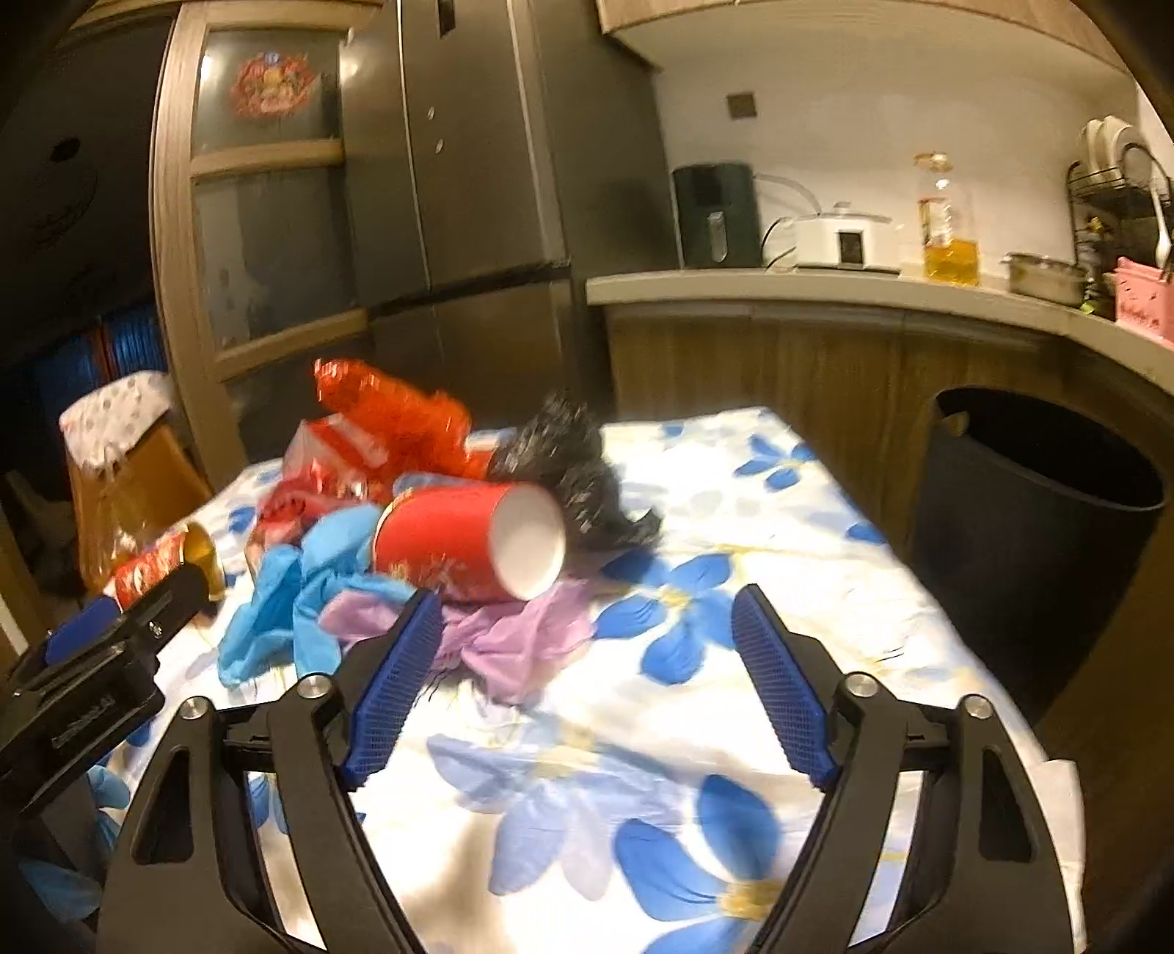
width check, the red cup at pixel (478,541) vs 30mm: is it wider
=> yes
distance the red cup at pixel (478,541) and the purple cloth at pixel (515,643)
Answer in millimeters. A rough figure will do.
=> about 45mm
